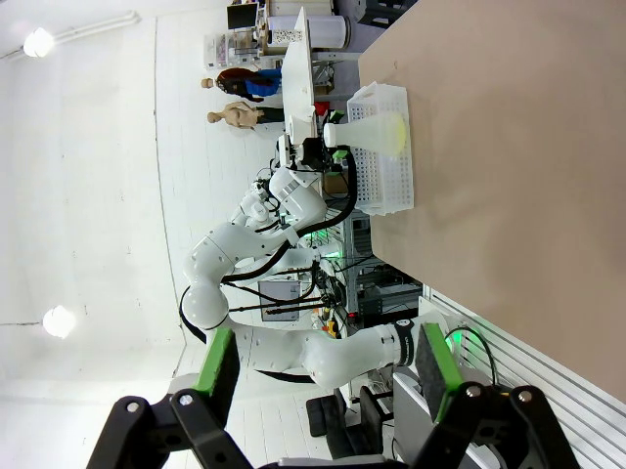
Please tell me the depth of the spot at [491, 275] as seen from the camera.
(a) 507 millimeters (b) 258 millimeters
(a) 507 millimeters
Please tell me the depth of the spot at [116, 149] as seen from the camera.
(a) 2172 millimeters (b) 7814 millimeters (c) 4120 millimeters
(c) 4120 millimeters
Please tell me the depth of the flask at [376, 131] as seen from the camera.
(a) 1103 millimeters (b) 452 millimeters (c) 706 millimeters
(c) 706 millimeters
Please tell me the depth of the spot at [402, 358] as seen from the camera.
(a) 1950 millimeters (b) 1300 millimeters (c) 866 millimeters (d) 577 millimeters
(c) 866 millimeters
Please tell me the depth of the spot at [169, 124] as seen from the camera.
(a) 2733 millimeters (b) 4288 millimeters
(b) 4288 millimeters
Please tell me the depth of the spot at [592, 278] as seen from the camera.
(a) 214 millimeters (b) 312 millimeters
(b) 312 millimeters
